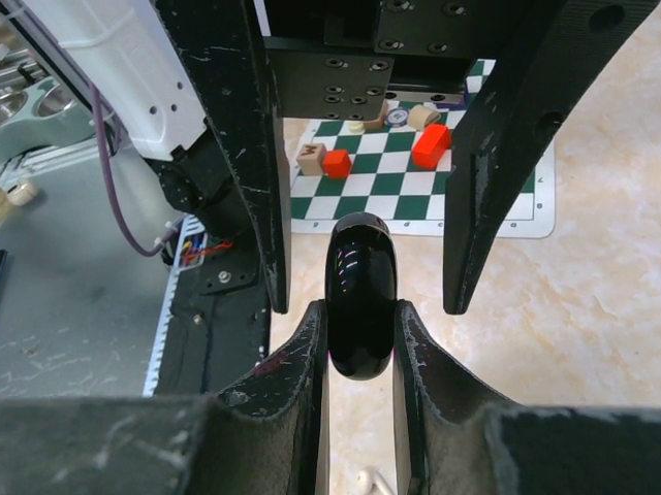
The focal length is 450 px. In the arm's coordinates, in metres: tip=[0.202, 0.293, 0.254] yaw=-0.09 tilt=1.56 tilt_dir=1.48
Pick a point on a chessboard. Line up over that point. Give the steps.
Chessboard: pixel (392, 190)
Going straight down, the gripper lands at: (367, 312)
Offset right in the picture ≈ -0.030 m (as if seen from straight overhead; perspective puts the point's pixel right of the landing spot)
Offset up in the picture ≈ 0.311 m
Picture right, in the arm's axes = (cos(yaw), sin(yaw)) = (cos(-0.09), sin(-0.09)) = (0.996, -0.090)
Picture up, in the arm's axes = (-sin(yaw), cos(yaw)) = (0.090, 0.996)
Move = offset right * picture right + offset up * picture up = -0.030 * (0.996, -0.090) + 0.311 * (0.090, 0.996) = (-0.002, 0.312) m
Goal = tip + move = (0.202, 0.293) + (-0.002, 0.312) = (0.200, 0.605) m
Length of the move = sqrt((-0.002)^2 + 0.312^2) = 0.312 m
Lined up already (within 0.02 m)? 0.312 >= 0.02, so no
